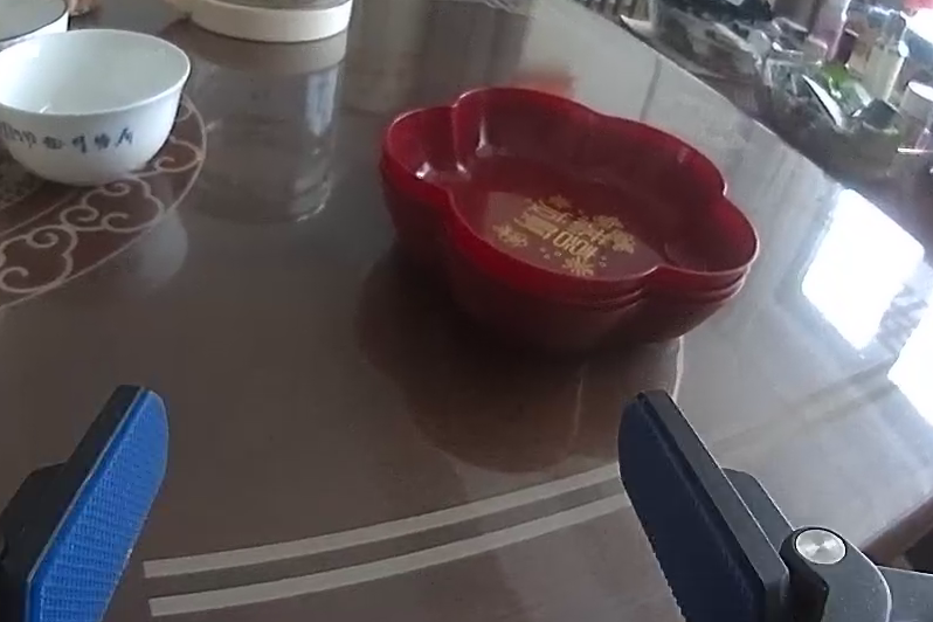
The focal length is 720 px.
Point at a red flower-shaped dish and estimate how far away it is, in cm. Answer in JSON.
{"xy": [572, 225], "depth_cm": 35.2}
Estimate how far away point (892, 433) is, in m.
0.274
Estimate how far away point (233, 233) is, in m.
0.343
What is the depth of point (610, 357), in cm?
30.5
